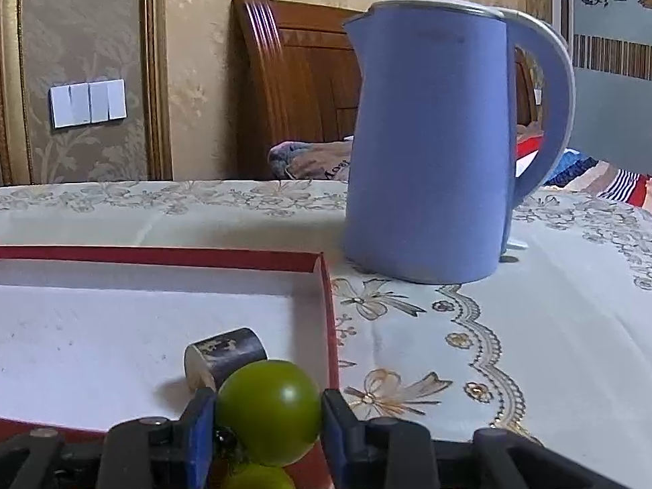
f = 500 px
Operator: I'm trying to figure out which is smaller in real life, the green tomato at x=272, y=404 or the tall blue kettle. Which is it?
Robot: The green tomato.
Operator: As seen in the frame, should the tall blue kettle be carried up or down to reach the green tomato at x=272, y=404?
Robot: Down.
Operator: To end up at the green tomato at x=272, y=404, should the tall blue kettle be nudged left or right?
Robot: Left.
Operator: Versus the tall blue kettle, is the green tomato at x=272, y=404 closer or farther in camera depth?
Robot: Closer.
